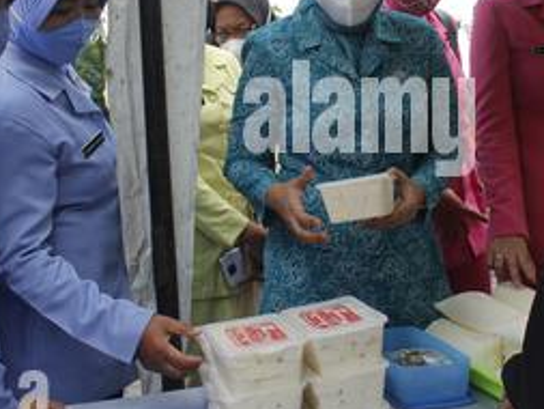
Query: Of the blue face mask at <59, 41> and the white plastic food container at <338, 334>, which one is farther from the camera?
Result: The blue face mask is farther.
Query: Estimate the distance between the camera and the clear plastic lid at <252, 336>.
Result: It's 1.98 metres away.
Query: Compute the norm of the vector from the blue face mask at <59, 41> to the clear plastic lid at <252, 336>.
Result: 0.70 metres or so.
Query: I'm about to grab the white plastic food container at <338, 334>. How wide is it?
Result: That'd be about 0.12 metres.
